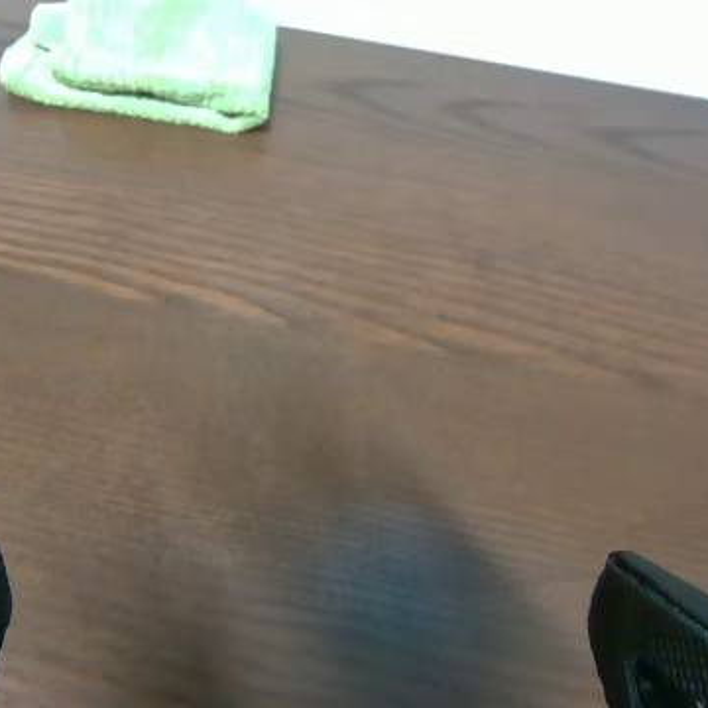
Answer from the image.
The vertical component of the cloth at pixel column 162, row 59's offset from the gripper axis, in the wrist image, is 6.2cm up.
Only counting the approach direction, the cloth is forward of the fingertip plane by 37.5cm.
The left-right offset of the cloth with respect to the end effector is 8.5cm to the left.
